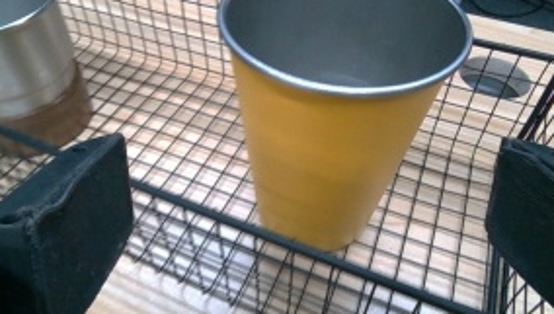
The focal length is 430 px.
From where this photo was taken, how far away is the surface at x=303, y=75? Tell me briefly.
In this image, the depth of the surface at x=303, y=75 is roughly 8.0 in.

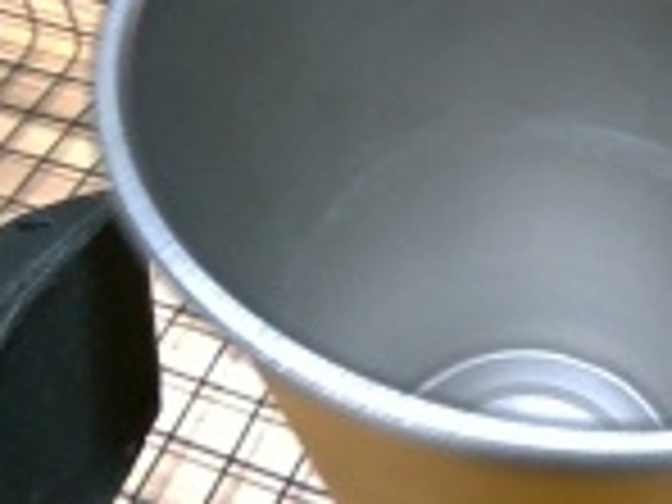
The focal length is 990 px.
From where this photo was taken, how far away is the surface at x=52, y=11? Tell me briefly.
In this image, the depth of the surface at x=52, y=11 is roughly 11.0 in.

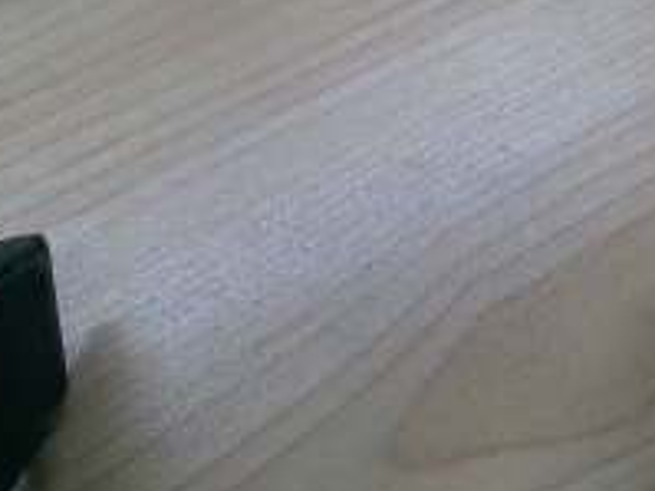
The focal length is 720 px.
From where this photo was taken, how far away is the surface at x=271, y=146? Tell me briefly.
In this image, the depth of the surface at x=271, y=146 is roughly 4.5 in.

